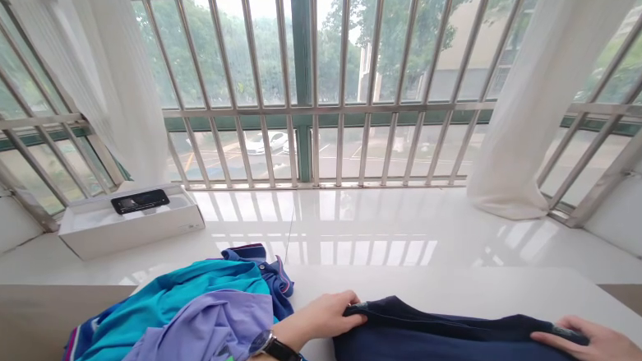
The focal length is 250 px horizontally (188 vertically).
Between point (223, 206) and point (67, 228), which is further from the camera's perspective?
point (223, 206)

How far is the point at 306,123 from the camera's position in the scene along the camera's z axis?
106.7 centimetres

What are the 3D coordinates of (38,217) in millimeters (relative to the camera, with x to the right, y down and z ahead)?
(-971, 163, 811)

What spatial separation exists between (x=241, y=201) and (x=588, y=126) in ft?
4.290

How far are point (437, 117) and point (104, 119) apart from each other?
1237 millimetres

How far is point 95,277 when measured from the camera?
0.589m

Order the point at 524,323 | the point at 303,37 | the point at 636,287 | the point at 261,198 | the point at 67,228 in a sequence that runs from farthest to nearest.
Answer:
the point at 261,198
the point at 303,37
the point at 67,228
the point at 636,287
the point at 524,323

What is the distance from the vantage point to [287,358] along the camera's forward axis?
0.257 metres

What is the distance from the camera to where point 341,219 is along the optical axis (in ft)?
4.253

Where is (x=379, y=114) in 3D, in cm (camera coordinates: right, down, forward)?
(21.7, -31.6, 103.8)

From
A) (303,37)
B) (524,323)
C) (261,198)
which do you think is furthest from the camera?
(261,198)

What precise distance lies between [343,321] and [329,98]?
98.5 cm

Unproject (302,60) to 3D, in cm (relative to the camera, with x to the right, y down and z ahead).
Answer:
(-6.8, -53.1, 97.9)

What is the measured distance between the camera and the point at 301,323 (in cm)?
29.2

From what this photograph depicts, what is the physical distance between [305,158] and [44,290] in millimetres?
1002

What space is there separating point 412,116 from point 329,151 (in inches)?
13.92

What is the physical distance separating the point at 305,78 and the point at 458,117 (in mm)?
613

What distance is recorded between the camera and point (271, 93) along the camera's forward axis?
106.6 cm

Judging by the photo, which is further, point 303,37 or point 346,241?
point 346,241

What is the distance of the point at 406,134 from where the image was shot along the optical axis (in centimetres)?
107.1

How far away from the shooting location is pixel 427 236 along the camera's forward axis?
1.323m

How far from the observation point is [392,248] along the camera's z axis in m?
1.420

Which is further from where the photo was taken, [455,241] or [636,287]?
[455,241]
